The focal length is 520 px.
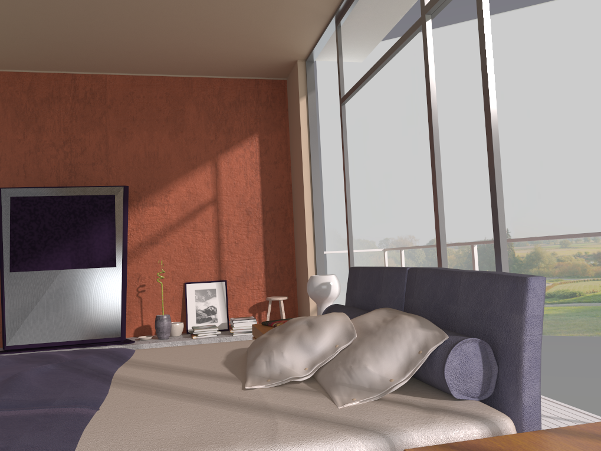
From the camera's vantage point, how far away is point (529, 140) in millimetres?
20215

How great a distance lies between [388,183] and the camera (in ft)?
74.3

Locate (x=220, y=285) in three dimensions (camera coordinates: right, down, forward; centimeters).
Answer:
(-89, 67, 584)

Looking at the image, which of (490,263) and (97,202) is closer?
(97,202)

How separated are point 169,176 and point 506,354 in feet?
15.8

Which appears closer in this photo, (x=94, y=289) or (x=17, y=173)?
(x=94, y=289)

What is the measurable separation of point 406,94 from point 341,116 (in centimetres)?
1887

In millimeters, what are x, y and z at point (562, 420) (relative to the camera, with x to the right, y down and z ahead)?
(1430, 1059, 2849)

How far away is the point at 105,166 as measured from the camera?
5.68 meters

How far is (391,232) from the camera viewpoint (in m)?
22.5

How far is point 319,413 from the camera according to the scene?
152 cm

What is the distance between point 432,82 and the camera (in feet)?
9.72

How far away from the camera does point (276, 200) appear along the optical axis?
607 cm

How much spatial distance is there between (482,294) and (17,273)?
15.2ft

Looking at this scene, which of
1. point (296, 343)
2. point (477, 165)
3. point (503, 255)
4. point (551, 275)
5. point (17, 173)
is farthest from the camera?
point (477, 165)

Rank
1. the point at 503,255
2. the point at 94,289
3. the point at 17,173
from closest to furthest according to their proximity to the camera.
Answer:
the point at 503,255, the point at 94,289, the point at 17,173

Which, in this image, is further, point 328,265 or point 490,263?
point 328,265

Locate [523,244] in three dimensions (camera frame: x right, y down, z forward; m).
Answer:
(8.61, 0.72, 20.18)

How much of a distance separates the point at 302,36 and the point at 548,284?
17870 mm

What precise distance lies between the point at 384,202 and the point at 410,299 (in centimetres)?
2073

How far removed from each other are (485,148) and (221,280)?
17583 millimetres

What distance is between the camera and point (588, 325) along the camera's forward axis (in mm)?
19094

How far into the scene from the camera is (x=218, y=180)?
5937mm
